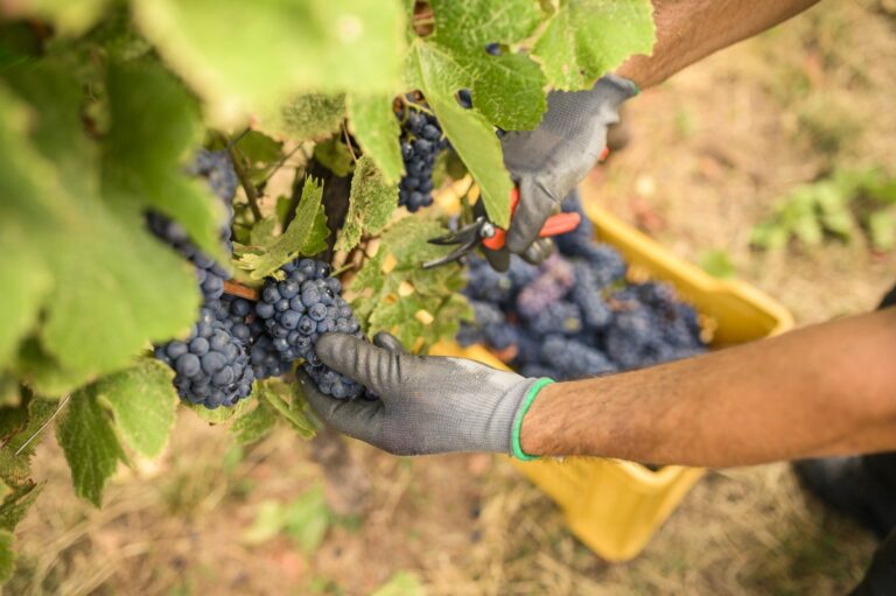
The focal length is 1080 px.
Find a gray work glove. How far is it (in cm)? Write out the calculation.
Pixel: (418, 398)
Endpoints: (299, 374), (516, 414)
Size in pixels = sqrt((516 - 299)**2 + (414 - 374)**2) = 221 px
Physical size ~ 18.6 cm
Distance = focal length * physical size / size in pixels = 1080 * 18.6 / 221 = 90.9 cm
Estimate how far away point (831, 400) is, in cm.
72.1
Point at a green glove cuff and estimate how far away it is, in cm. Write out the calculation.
Pixel: (519, 420)
Endpoints: (516, 457), (538, 379)
Size in pixels = sqrt((538 - 516)**2 + (457 - 379)**2) = 81 px
Physical size ~ 6.8 cm
Distance = focal length * physical size / size in pixels = 1080 * 6.8 / 81 = 90.7 cm
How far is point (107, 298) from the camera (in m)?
0.570
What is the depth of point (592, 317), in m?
1.368
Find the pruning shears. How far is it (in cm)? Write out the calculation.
Pixel: (495, 233)
Endpoints: (424, 264), (578, 214)
Size in pixels = sqrt((578 - 424)**2 + (264 - 214)**2) = 162 px
Physical size ~ 14.6 cm
Distance = focal length * physical size / size in pixels = 1080 * 14.6 / 162 = 97.3 cm
